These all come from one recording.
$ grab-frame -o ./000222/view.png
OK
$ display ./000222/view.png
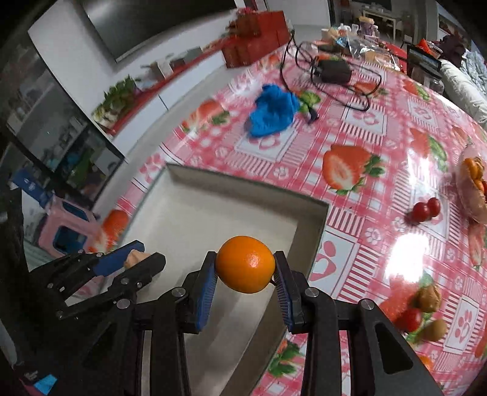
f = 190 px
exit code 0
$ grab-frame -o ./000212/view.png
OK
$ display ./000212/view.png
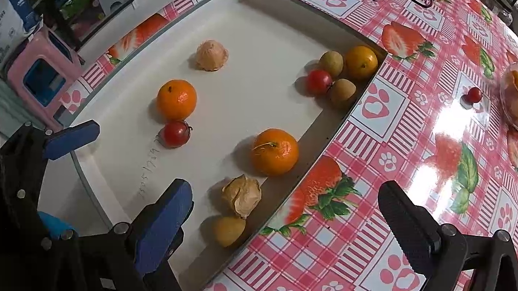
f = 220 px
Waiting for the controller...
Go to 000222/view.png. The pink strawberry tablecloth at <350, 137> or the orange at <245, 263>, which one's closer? The orange.
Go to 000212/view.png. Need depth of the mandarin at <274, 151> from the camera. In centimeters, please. About 15.8 cm.
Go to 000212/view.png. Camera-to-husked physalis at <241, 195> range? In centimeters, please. About 14.6 cm.
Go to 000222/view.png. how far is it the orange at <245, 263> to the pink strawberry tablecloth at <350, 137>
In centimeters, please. About 23.1 cm.
